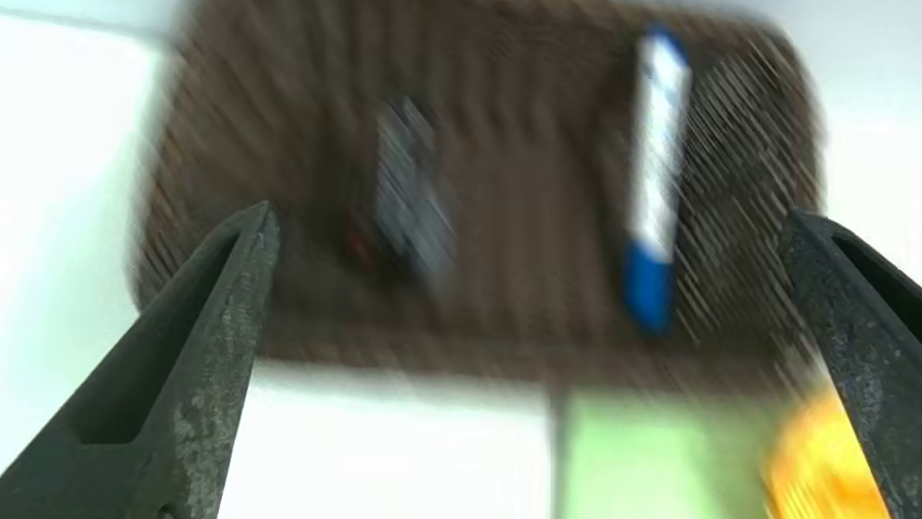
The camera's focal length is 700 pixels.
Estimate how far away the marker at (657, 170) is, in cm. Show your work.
Real size ~ 16.0 cm
Endpoints: (646, 330), (667, 29)
Size in the image = sqrt((667 - 646)**2 + (330 - 29)**2) = 302 px
Distance from the camera = focal length * real size / size in the image = 700 * 16.0 / 302 = 37.1 cm
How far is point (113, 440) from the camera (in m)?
0.08
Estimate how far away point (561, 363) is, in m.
0.29
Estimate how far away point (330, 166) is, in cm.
39.6
